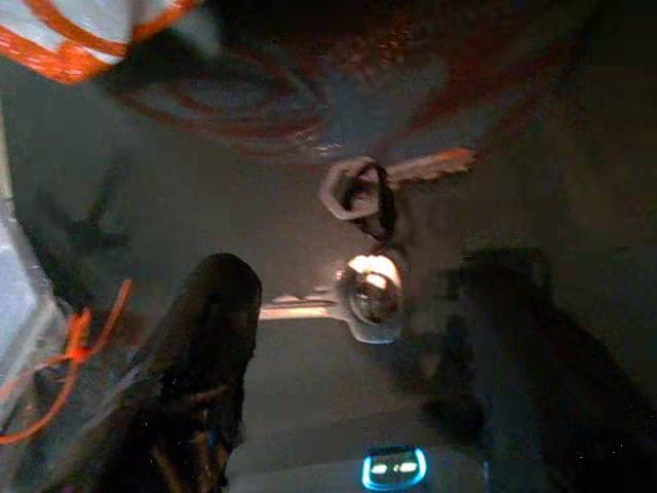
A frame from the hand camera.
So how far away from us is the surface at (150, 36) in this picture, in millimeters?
161 mm
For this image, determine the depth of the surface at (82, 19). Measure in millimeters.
134 mm
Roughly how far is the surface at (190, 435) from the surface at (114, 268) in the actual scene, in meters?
0.117 m
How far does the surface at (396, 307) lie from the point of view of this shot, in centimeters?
11.6 cm
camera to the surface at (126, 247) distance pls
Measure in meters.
0.157 m
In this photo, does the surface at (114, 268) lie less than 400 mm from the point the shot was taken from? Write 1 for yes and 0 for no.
1
